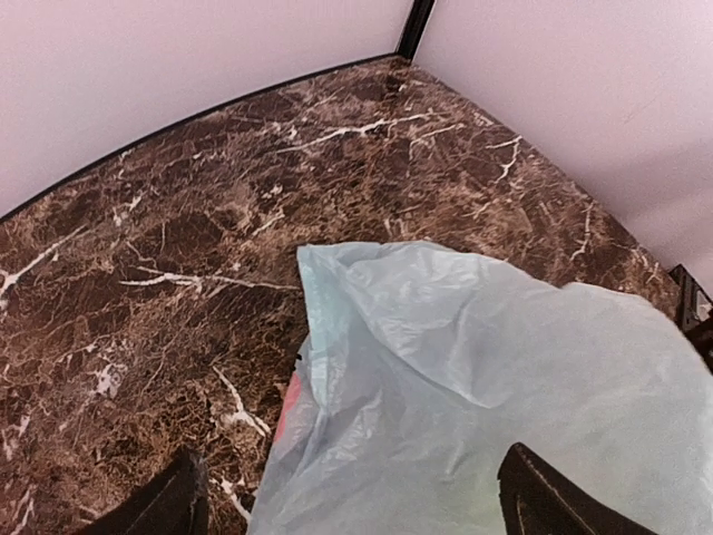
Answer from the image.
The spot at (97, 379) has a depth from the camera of 262 millimeters.
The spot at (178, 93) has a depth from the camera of 435 millimeters.
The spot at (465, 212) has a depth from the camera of 462 millimeters.
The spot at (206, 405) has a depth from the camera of 276 millimeters.
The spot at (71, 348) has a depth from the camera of 268 millimeters.
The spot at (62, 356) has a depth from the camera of 262 millimeters.
